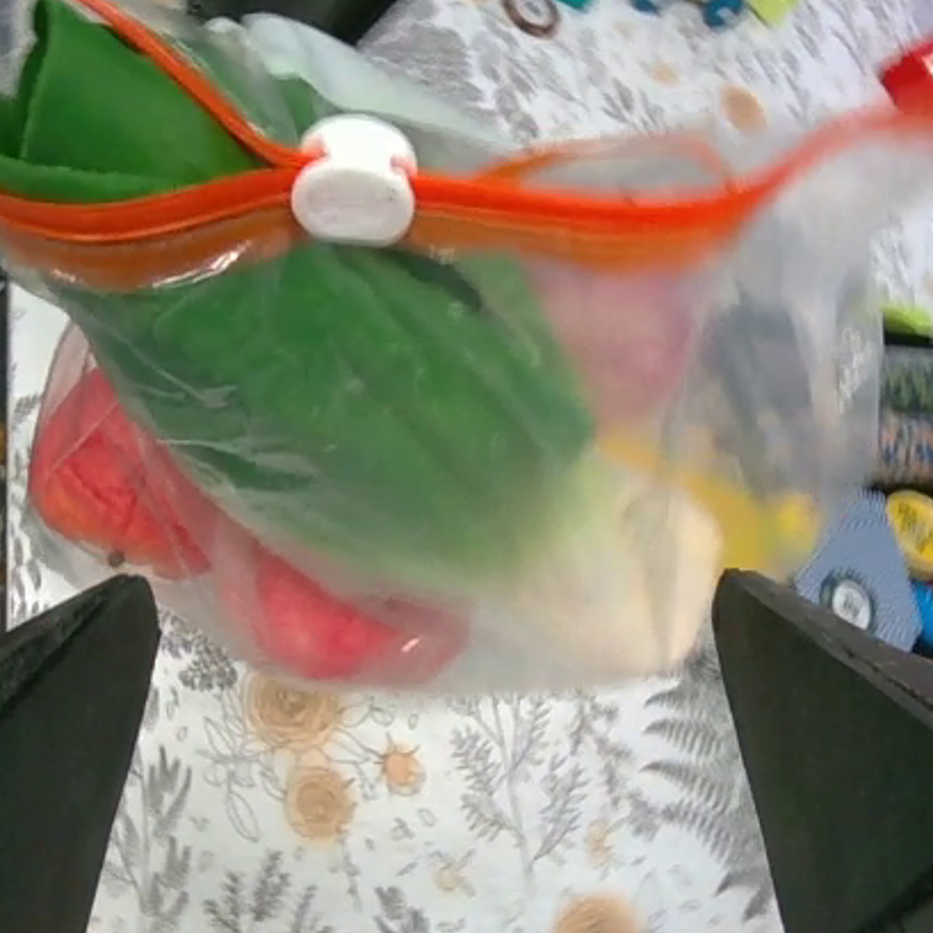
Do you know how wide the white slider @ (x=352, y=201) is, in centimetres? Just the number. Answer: 1.5
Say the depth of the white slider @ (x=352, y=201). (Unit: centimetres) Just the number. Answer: 13.1
